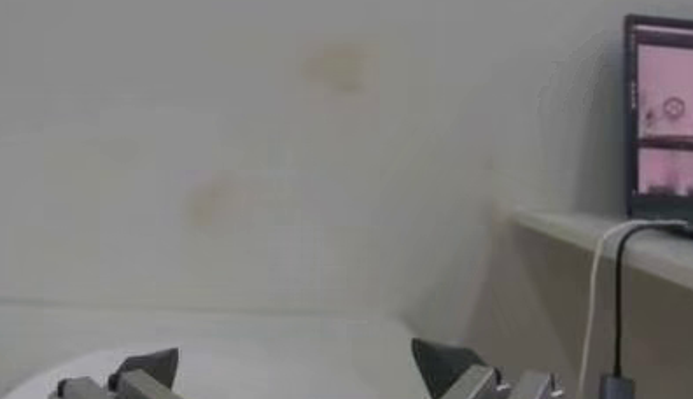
Input: Point (228,139) closer than 1200 mm to the lens?
Output: Yes
Input: Please report the distance between the lens and point (466,314). Give it in mm. A rough figure will do.
Output: 810
Input: From where the camera sits, does point (667,307) lie nearer than point (27,74)?
Output: No
